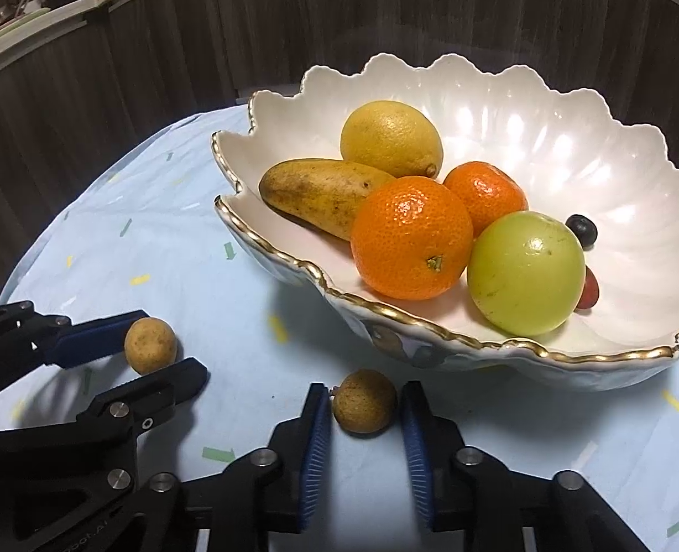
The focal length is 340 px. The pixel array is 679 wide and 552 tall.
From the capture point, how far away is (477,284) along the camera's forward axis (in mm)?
118

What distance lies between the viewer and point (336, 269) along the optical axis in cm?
15.0

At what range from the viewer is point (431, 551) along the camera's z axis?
8.1cm

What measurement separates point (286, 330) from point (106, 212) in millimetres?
212

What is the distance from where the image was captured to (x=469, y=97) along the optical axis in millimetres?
240

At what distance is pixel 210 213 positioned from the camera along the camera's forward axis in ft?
0.710

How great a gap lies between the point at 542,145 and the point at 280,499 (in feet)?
0.911

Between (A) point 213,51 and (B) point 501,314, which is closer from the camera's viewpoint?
(B) point 501,314

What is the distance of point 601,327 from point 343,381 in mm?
115

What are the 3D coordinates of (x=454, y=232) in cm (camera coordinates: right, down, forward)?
(3.9, -1.5, 11.3)

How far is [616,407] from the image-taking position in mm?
100

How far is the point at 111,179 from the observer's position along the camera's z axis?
278 mm

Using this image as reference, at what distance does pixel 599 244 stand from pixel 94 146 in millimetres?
989

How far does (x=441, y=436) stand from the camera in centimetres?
8.3

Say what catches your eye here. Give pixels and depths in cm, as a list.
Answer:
- bowl (553, 359): 6.4 cm
- smaller fruit (363, 401): 10.7 cm

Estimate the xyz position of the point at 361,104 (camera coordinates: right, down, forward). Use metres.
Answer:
(0.015, -0.130, 0.235)

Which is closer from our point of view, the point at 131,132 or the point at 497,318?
the point at 497,318

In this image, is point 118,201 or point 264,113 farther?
point 118,201
